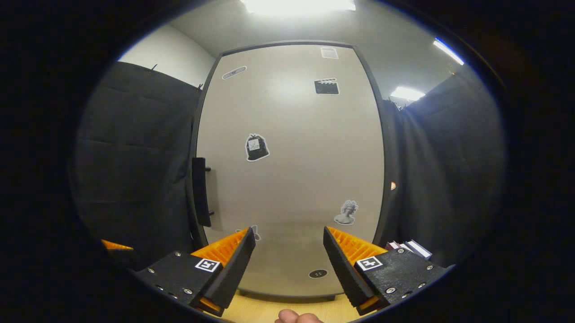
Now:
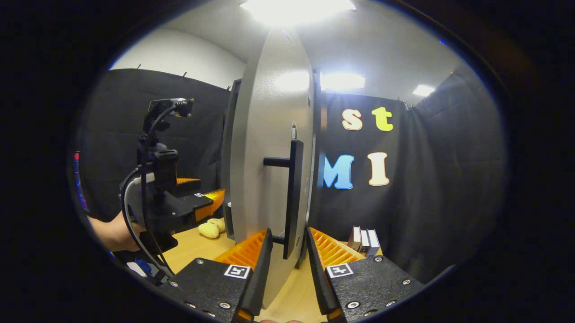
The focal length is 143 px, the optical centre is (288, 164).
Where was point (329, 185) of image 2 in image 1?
hidden
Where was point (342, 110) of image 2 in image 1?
hidden
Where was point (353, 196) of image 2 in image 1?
hidden
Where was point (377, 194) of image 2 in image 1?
hidden
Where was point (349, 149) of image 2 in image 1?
hidden
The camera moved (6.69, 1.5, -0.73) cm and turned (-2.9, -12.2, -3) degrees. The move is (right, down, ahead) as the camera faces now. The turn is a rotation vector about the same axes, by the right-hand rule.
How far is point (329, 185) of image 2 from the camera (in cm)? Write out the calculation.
Same point in image 1: hidden, so can't triangulate
Estimated depth: about 97.9 cm
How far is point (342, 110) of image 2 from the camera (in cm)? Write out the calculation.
Same point in image 1: hidden, so can't triangulate
Estimated depth: about 118.5 cm
